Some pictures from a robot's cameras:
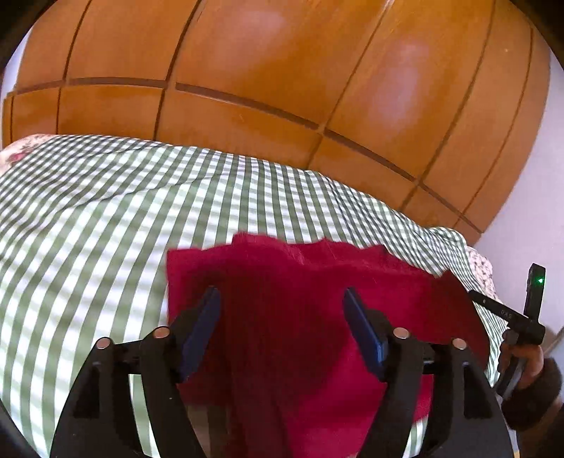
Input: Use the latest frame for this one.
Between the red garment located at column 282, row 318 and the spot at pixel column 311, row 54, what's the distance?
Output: 48.3 cm
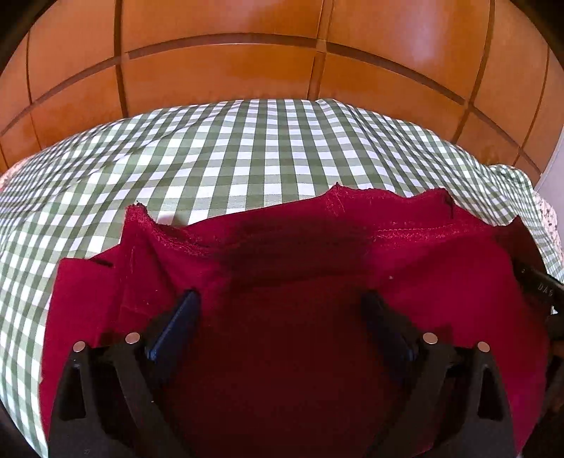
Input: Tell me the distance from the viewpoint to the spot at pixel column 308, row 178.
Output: 19.7 cm
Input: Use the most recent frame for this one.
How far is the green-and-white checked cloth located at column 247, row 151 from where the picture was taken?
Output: 21.6 cm
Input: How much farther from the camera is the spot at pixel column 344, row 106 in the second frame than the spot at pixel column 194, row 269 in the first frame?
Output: 11.5 cm
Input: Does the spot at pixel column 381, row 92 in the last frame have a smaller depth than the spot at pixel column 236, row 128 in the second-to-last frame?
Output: yes
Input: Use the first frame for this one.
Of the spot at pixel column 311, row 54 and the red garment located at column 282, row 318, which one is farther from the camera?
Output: the spot at pixel column 311, row 54
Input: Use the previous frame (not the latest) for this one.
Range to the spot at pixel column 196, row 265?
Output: 19.0 cm
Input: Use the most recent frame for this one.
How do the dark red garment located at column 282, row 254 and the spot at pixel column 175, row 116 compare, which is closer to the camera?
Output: the dark red garment located at column 282, row 254
